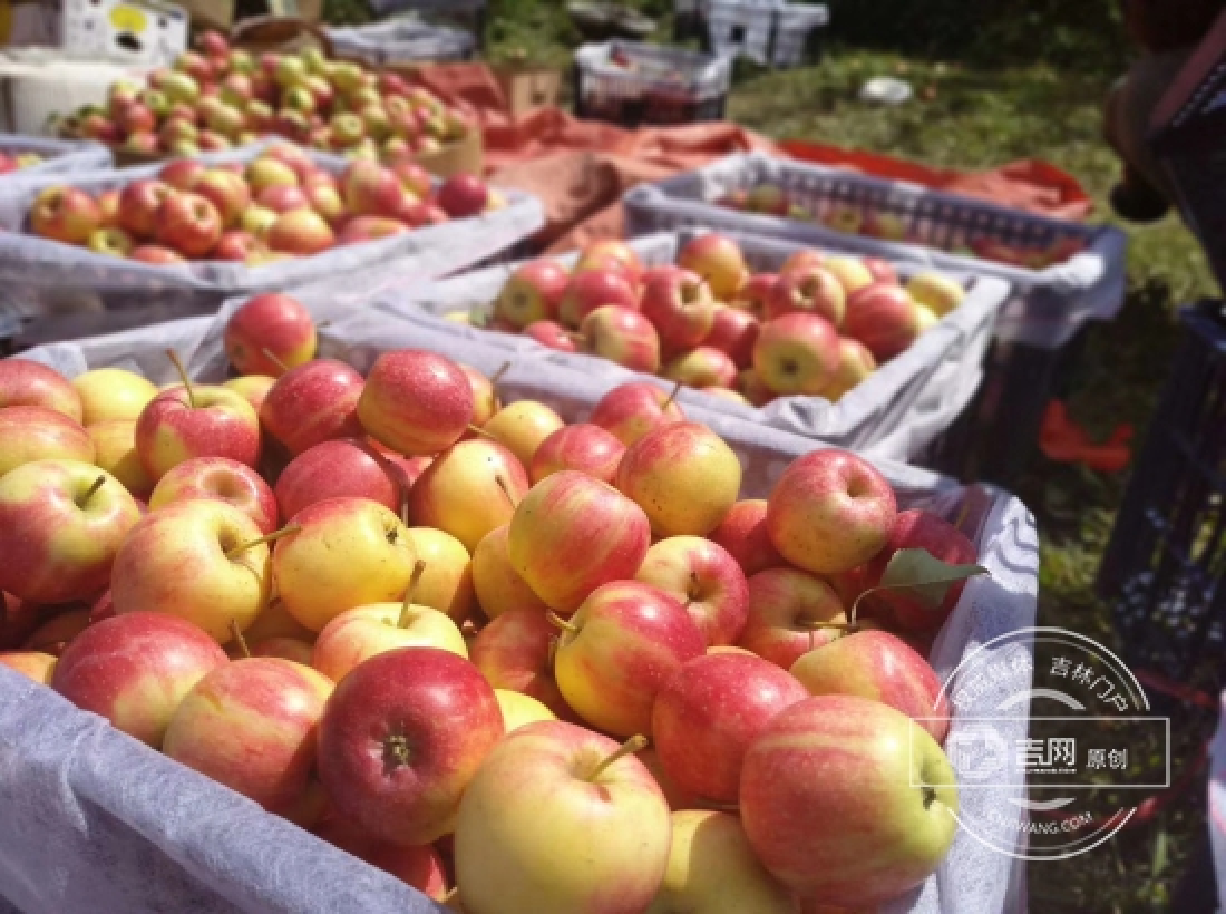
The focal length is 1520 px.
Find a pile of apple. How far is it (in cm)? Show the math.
Position in the image: (727, 315)
Edge pixels: (495, 306), (950, 310)
Size in the image = sqrt((950 - 495)^2 + (310 - 306)^2) = 455 px
True size: about 35.5 cm
Distance from the camera = focal length * true size / size in the image = 1520 * 35.5 / 455 = 118.6 cm
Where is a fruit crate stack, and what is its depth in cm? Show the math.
Position in the image: (736, 328)
Edge pixels: (380, 302), (981, 368)
Size in the image = sqrt((981 - 380)^2 + (368 - 302)^2) = 605 px
True size: about 46.5 cm
Distance from the camera = focal length * true size / size in the image = 1520 * 46.5 / 605 = 116.8 cm
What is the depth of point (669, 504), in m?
0.849
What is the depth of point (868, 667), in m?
0.742
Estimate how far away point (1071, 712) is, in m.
1.172
